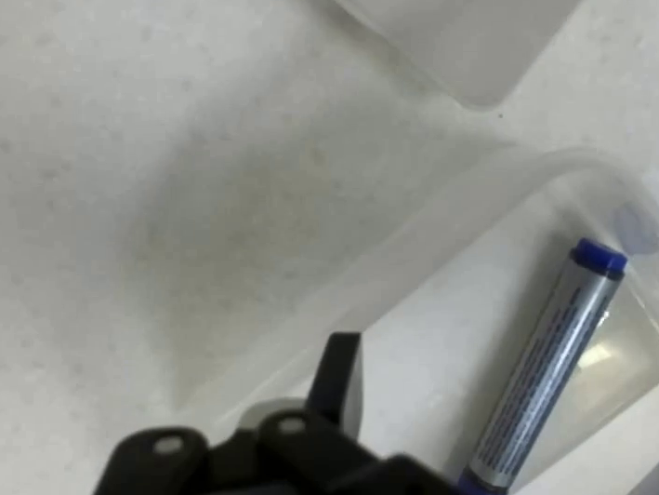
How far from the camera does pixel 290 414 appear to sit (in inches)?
4.58

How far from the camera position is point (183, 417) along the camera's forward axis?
0.819ft

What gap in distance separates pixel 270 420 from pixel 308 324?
122 millimetres

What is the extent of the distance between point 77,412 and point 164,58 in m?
0.126

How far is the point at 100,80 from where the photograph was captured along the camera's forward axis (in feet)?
0.730

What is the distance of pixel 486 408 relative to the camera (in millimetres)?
242

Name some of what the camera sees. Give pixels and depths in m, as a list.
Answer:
- blue marker (544,374): 0.220 m

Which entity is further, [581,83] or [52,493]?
[52,493]

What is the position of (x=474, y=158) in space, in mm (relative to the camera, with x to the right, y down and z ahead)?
(47, -29, 220)

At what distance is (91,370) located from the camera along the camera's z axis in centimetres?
24.7

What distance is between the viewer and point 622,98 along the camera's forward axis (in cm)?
21.2

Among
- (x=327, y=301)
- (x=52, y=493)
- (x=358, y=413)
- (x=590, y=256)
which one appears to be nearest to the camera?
(x=358, y=413)

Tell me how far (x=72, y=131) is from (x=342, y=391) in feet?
0.467

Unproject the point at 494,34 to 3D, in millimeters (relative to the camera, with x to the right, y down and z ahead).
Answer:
(51, -65, 208)

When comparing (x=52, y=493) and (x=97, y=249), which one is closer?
(x=97, y=249)

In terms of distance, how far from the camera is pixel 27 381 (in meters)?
0.250

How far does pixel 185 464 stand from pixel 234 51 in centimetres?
14.6

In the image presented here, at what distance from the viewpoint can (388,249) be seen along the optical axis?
229mm
